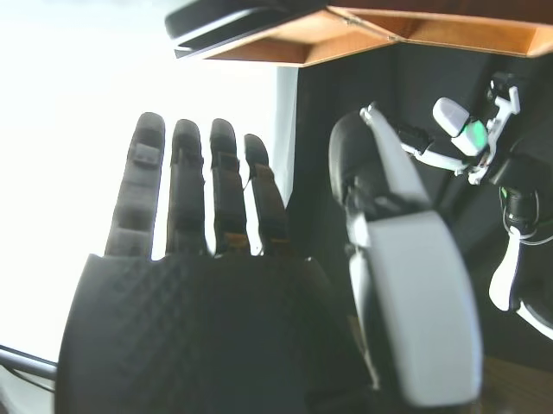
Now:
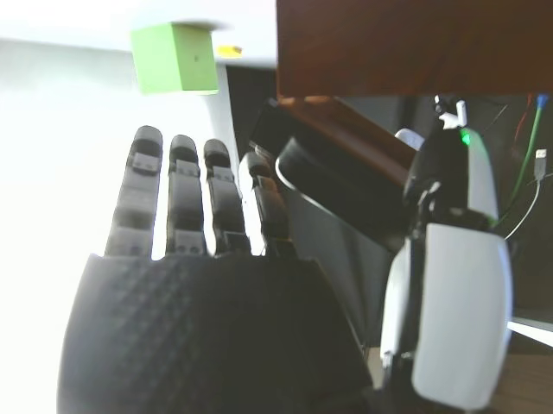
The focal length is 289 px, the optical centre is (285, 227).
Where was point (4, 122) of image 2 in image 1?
[89, 21]
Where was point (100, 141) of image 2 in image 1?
[173, 62]
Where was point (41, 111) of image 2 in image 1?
[124, 18]
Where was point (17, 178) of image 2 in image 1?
[92, 83]
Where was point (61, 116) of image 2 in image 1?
[142, 26]
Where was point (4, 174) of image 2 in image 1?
[81, 76]
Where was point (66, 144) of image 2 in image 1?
[141, 58]
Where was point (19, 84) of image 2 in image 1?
out of view
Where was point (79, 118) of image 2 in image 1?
[158, 33]
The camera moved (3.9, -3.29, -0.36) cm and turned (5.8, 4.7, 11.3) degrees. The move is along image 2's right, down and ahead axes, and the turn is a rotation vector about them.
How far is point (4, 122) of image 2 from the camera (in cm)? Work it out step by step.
In image 1: (89, 21)
Lens distortion: too large to triangulate
Depth by eye ≈ 34.4 cm
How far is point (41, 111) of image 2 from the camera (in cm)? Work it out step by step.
In image 1: (124, 18)
Lens distortion: too large to triangulate
Depth by eye ≈ 37.2 cm
